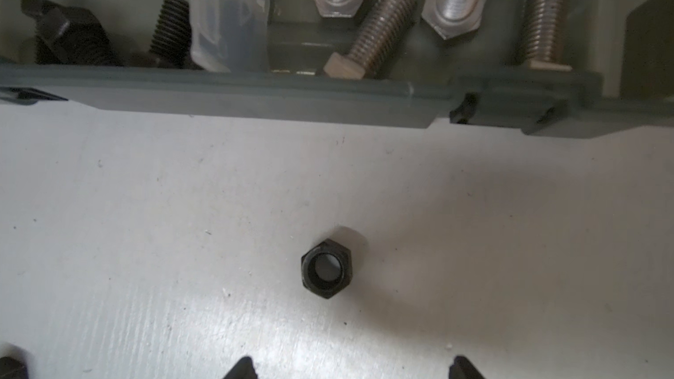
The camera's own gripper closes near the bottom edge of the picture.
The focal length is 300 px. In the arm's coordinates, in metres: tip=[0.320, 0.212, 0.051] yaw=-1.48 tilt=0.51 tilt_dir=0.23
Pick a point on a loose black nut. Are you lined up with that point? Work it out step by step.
Loose black nut: pixel (326, 271)
Going straight down, the gripper lands at: (356, 332)
Gap right in the picture ~ -0.013 m
Gap up in the picture ~ 0.025 m
Picture right, in the arm's axes = (cos(yaw), sin(yaw)) = (cos(-1.48), sin(-1.48)) = (0.091, -0.996)
Picture up, in the arm's axes = (-sin(yaw), cos(yaw)) = (0.996, 0.091)
Move = gap right * picture right + gap up * picture up = -0.013 * (0.091, -0.996) + 0.025 * (0.996, 0.091) = (0.024, 0.015) m
Target = tip + move = (0.320, 0.212) + (0.024, 0.015) = (0.344, 0.227) m
Distance to move = sqrt(0.024**2 + 0.015**2) = 0.028 m
Lined up (within 0.02 m)? 0.028 >= 0.02, so no
